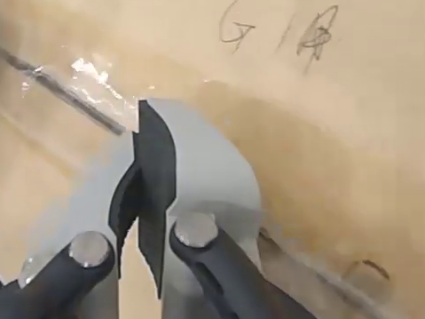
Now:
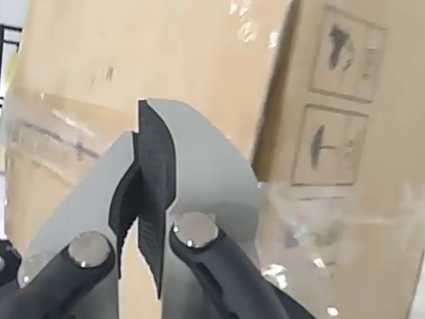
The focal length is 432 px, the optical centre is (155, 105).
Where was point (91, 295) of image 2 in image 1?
on the gripper
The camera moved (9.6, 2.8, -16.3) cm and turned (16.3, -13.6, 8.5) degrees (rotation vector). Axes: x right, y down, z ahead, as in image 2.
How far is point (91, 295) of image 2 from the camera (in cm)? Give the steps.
Match in image 1: it moves with the camera, so can't triangulate
Depth ~ 7.6 cm
